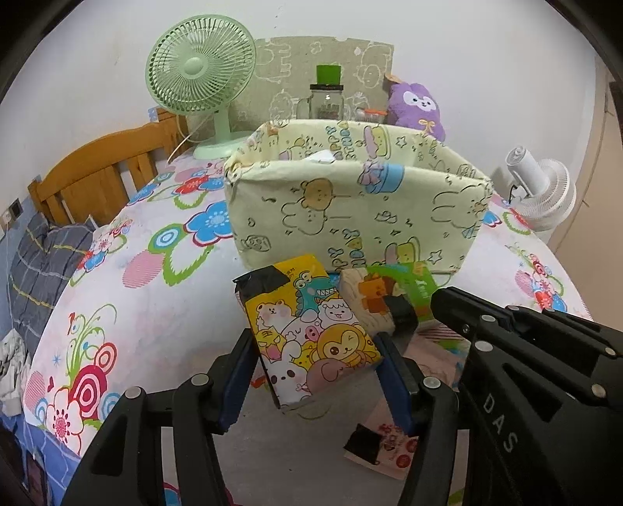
Prompt: Estimate how far from the lens the flat pink packet @ column 385, row 443 is.
Response: 10.6cm.

Prompt: Estimate how far from the lens the spot at column 446, row 393 is.
Response: 6.4cm.

Prompt: Estimate how far from the lens the yellow cartoon tissue pack @ column 311, row 331 is.
Response: 10.4cm.

Prompt: Estimate how far from the lens the purple plush @ column 416, row 105 is.
Response: 42.8cm.

Prompt: Estimate how far from the lens the pale yellow fabric box @ column 350, row 210 is.
Response: 15.3cm.

Prompt: Estimate how far from the lens the spot at column 234, row 264 is.
Response: 21.3cm.

Prompt: Could you work out the distance between the spot at column 262, row 386 and the pale yellow fabric box @ column 350, row 210?
Response: 12.7cm.

Prompt: I need to know which of the spot at column 280, row 82 and the spot at column 401, row 193 is farther from the camera.
Response: The spot at column 280, row 82.

